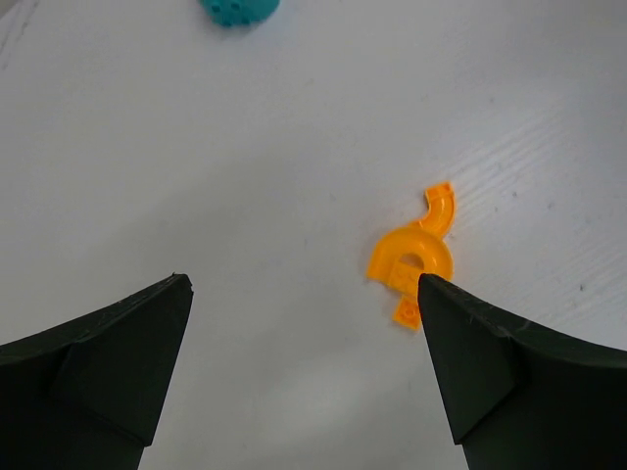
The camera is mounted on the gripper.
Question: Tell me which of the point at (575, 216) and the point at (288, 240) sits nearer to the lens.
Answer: point at (575, 216)

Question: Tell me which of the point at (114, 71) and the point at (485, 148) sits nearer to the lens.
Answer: point at (485, 148)

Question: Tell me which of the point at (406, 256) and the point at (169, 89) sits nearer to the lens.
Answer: point at (406, 256)

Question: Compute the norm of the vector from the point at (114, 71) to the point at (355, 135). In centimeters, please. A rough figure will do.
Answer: 22

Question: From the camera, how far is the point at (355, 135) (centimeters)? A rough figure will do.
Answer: 25

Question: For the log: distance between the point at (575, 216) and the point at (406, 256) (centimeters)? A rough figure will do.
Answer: 9

